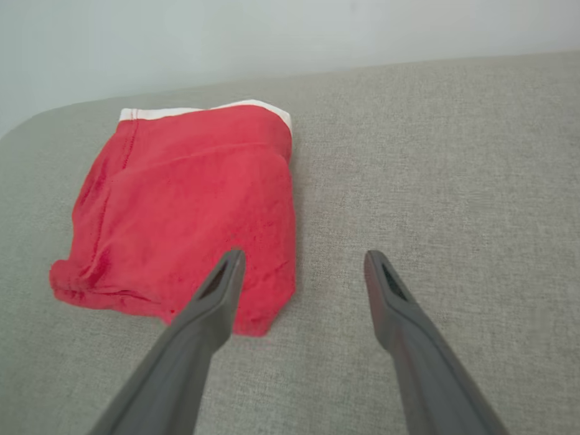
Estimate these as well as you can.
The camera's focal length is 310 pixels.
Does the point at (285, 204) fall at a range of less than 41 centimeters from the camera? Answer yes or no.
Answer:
Yes
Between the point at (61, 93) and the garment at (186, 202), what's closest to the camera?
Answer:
The garment at (186, 202)
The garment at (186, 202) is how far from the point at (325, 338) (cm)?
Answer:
11.3 centimeters
